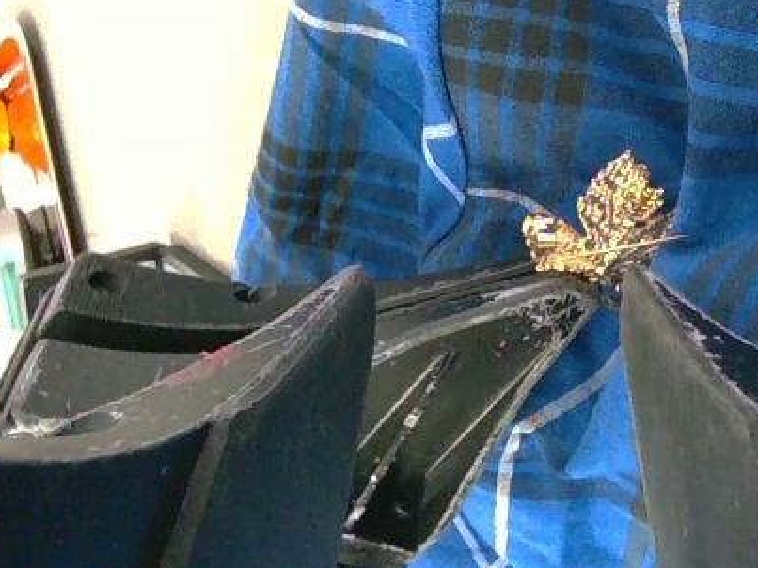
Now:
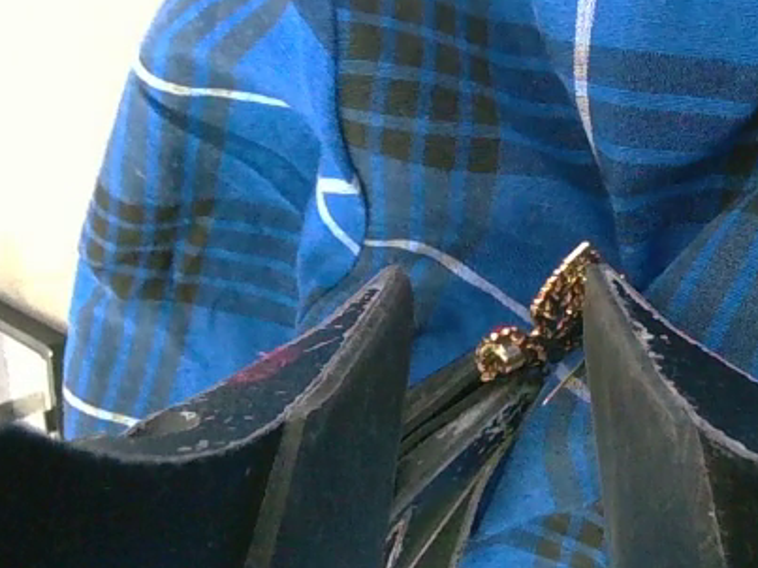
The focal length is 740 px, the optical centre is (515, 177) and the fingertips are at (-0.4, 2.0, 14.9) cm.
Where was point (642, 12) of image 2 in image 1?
out of view
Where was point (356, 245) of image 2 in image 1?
[461, 193]
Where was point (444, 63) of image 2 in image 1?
[540, 1]
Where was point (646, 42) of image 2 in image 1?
out of view
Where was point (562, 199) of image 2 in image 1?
[641, 133]
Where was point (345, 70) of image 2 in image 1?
[446, 10]
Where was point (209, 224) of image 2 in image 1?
[353, 177]
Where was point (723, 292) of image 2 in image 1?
out of view
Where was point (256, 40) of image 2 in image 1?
out of view
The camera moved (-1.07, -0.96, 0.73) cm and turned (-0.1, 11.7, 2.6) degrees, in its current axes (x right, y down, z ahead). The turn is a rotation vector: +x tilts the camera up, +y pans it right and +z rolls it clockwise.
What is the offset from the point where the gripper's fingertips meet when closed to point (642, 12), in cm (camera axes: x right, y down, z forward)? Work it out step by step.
Same point in image 1: out of view, so can't triangulate
Depth by eye ~ 13.9 cm
Right of the camera = (x - centre x) * depth / focal length = (642 - 515) * 13.9 / 740 = 2.4 cm
Down from the camera = (y - centre y) * depth / focal length = (12 - 177) * 13.9 / 740 = -3.1 cm
Offset = (right, down, depth) - fingertips = (2.4, -3.1, 13.9) - (-0.4, 2.0, 14.9) = (2.8, -5.1, -1.0) cm
Between the fingers? no
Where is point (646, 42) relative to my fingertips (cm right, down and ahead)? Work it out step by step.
Same point in image 1: out of view, so can't triangulate
Depth by eye ~ 14.1 cm
Right of the camera = (x - centre x) * depth / focal length = (646 - 515) * 14.1 / 740 = 2.5 cm
Down from the camera = (y - centre y) * depth / focal length = (42 - 177) * 14.1 / 740 = -2.6 cm
Offset = (right, down, depth) - fingertips = (2.5, -2.6, 14.1) - (-0.4, 2.0, 14.9) = (2.9, -4.6, -0.8) cm
Between the fingers? no
